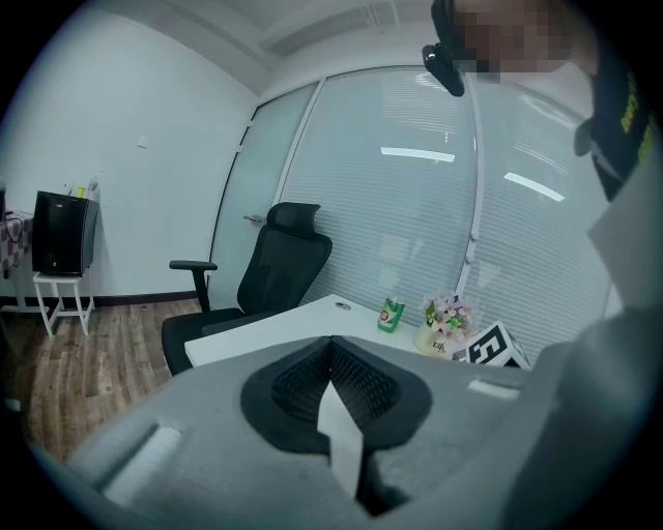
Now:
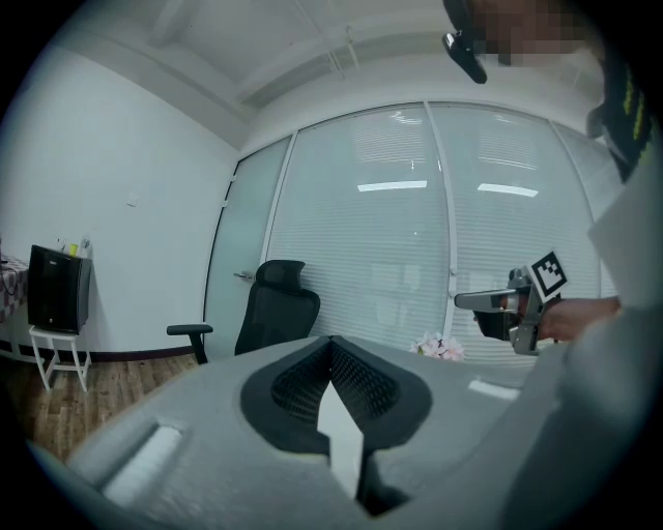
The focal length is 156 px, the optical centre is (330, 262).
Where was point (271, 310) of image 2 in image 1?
[280, 252]
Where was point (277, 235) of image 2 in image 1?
[292, 180]
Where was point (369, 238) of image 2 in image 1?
[391, 190]
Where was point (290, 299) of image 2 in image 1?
[301, 242]
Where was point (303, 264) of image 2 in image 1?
[317, 207]
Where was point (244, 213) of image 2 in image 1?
[260, 158]
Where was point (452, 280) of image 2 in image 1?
[471, 245]
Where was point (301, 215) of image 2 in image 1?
[321, 161]
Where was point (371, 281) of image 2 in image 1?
[387, 233]
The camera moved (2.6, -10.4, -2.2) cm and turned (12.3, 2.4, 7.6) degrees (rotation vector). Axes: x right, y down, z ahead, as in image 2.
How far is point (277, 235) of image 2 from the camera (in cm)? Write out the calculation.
Same point in image 1: (292, 180)
Lens distortion: too large to triangulate
Estimated depth ≈ 106.0 cm
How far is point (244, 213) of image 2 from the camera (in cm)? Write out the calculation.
Same point in image 1: (260, 158)
Lens distortion: too large to triangulate
Estimated depth ≈ 129.7 cm
